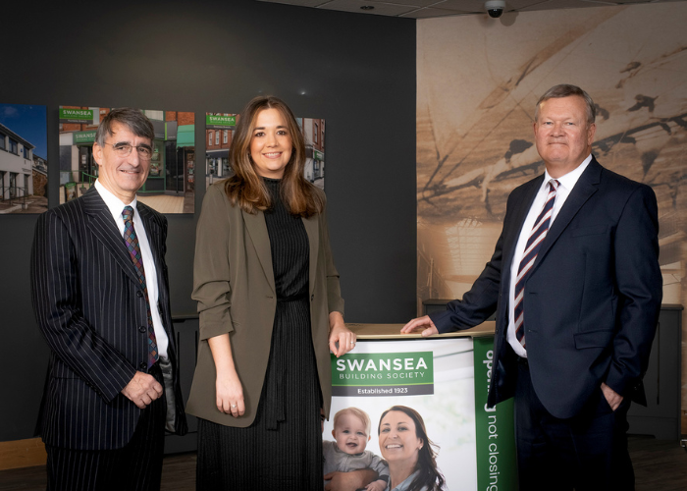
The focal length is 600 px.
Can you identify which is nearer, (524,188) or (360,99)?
(524,188)

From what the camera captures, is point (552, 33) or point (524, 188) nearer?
point (524, 188)

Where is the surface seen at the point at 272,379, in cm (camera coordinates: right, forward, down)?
(-24, 203, 45)

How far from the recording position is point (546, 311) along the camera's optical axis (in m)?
2.07

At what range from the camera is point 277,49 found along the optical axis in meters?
4.72

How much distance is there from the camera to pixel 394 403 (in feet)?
7.84

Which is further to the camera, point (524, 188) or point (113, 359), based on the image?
point (524, 188)

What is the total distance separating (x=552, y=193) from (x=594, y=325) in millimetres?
517

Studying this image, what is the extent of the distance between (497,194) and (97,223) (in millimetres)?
3776

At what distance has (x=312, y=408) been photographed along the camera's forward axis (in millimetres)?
2094

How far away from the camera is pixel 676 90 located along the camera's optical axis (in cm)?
470

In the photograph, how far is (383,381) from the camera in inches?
94.0

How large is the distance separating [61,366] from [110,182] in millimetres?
603

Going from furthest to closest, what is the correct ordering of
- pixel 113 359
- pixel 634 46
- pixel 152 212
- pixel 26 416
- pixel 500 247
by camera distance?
pixel 634 46 > pixel 26 416 > pixel 500 247 > pixel 152 212 > pixel 113 359

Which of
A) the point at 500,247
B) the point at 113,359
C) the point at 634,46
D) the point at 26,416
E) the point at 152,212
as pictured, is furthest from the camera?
the point at 634,46

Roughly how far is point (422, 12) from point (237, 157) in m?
3.40

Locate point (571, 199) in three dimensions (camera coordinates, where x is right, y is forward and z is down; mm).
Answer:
(808, 2135, -162)

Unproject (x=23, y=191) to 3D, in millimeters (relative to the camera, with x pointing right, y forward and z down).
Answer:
(-2115, 3980, -353)

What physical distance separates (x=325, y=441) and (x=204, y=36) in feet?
10.8

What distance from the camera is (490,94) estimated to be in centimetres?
502

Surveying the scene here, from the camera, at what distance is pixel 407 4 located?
4703mm

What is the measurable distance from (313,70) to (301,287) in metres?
3.16

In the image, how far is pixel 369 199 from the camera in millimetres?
5066
